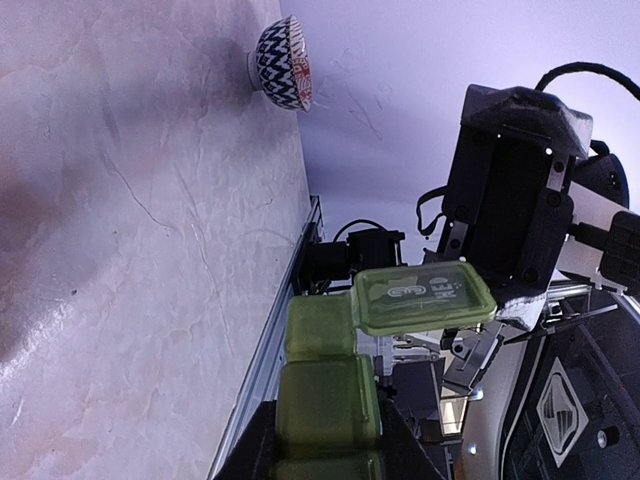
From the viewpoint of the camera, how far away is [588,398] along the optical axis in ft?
8.580

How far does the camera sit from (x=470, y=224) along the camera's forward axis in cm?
17.2

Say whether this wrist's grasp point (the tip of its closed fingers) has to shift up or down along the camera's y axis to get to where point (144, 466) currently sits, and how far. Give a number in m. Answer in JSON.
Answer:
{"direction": "down", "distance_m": 0.065}

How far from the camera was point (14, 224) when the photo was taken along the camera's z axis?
91 millimetres

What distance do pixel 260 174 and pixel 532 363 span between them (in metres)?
4.573

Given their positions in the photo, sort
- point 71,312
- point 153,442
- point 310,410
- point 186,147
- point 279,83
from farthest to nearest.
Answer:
point 279,83 → point 186,147 → point 153,442 → point 71,312 → point 310,410

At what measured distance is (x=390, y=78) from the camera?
629 millimetres

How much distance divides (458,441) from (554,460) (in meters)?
1.353

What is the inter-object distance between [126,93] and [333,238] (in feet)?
2.129

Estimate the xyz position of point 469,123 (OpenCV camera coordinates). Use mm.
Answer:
(73, -57, 157)

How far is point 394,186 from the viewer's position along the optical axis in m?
0.724

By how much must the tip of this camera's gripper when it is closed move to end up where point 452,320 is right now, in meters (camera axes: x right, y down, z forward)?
(0.036, -0.028, 0.001)

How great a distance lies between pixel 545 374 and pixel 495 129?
183.85 inches

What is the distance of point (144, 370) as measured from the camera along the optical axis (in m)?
0.158

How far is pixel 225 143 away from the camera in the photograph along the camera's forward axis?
28.7cm

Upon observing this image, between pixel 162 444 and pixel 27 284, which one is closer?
pixel 27 284

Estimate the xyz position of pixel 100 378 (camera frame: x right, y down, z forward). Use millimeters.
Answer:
(-97, 60, 126)

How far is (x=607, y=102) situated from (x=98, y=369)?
0.925m

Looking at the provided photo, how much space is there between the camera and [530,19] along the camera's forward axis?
1.732ft

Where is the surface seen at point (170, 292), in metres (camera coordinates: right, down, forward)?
(-0.089, 0.030, 0.193)

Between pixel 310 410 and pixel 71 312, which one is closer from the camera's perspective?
pixel 310 410

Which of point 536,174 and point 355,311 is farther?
point 536,174

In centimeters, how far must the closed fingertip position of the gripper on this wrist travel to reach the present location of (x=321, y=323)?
2.8

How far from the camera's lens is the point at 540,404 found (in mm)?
3487

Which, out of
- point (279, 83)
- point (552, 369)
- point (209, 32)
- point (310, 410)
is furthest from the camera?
point (552, 369)

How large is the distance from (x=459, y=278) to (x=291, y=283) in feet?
1.225

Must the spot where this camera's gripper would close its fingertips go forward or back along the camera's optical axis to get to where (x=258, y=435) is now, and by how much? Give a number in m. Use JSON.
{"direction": "back", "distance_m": 0.021}
